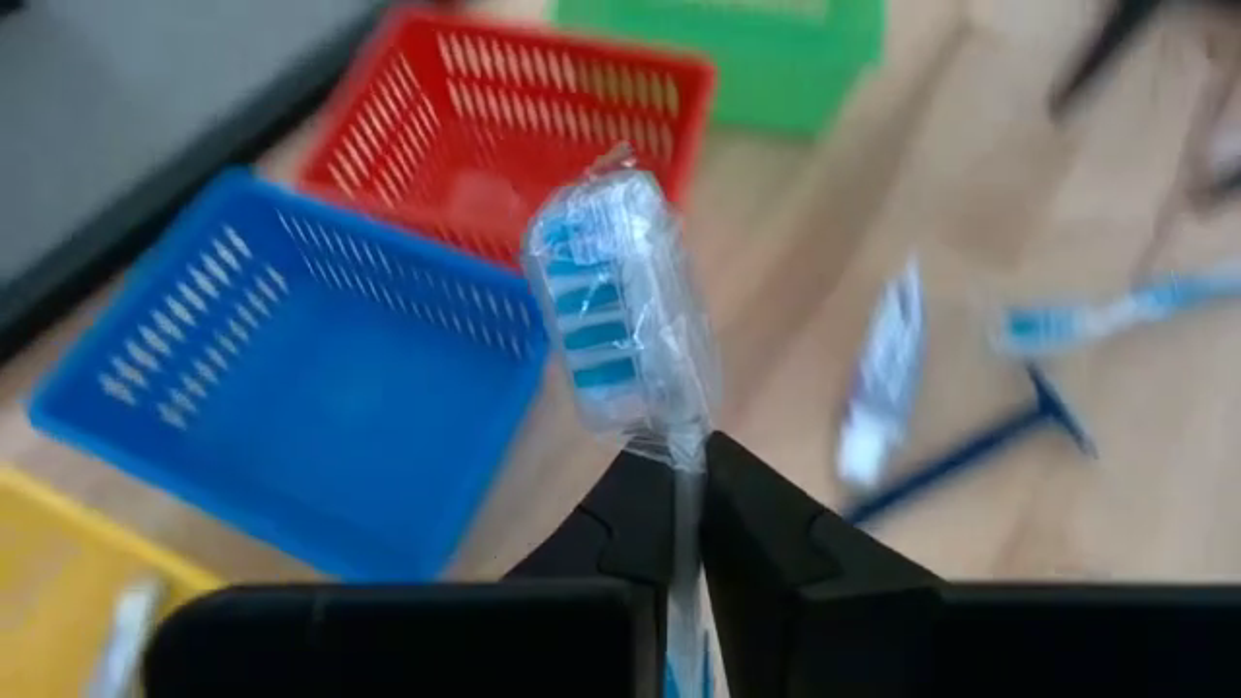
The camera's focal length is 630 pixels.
The width across the blue basket at pixel 299,377 works out to 152 mm.
The depth of the blue basket at pixel 299,377 is 270 mm.
